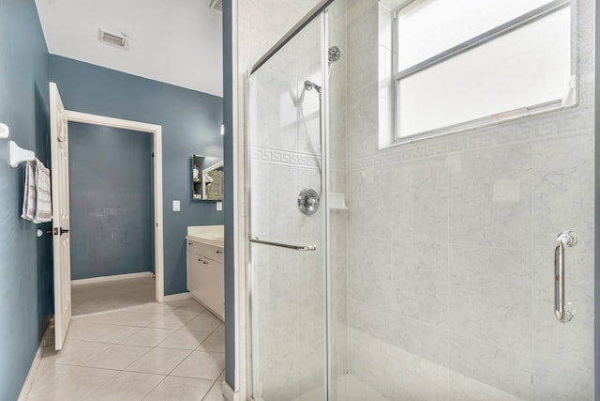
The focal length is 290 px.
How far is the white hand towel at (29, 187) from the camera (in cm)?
180.6
